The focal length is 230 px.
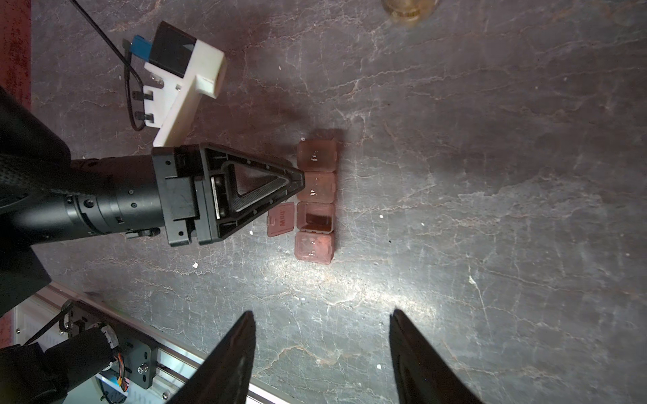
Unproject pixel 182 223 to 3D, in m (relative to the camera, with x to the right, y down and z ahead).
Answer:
(-0.094, 0.017, 0.156)

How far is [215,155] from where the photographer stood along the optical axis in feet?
0.542

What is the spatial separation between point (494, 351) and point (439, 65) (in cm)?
24.7

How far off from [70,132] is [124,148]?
5.27 inches

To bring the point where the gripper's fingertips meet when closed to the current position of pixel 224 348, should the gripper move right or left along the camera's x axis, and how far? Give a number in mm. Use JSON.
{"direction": "left", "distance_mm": 30}

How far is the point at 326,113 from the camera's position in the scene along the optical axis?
0.240m

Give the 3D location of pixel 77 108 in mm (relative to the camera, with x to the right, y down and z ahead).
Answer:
(-396, -135, 370)

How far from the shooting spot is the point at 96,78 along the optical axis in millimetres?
351

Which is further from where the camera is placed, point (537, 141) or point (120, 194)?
point (537, 141)

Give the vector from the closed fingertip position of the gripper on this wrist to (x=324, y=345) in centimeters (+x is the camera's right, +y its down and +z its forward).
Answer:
(0.6, 10.8, 16.3)

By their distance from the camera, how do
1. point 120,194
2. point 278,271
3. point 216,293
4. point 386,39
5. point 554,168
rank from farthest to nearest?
point 216,293
point 278,271
point 386,39
point 554,168
point 120,194

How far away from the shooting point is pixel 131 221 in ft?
0.553

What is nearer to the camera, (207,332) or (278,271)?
(278,271)

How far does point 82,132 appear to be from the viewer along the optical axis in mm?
370

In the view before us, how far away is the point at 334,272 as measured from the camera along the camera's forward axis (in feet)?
0.814

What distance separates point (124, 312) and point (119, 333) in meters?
0.028

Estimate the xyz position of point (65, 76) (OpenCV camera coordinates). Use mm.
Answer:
(-420, -186, 374)

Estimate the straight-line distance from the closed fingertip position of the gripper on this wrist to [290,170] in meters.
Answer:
0.124

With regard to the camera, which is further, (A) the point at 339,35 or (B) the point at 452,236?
(A) the point at 339,35

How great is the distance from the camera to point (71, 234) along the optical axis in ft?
0.530

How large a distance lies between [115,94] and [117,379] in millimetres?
416

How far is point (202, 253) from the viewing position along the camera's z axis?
1.001ft

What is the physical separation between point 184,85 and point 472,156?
0.241 m

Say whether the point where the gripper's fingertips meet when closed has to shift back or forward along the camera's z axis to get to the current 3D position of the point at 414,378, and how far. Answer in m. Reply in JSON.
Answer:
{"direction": "back", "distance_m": 0.023}

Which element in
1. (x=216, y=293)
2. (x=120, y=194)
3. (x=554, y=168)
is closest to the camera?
(x=120, y=194)

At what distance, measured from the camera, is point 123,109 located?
0.336m

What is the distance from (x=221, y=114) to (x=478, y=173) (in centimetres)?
28.4
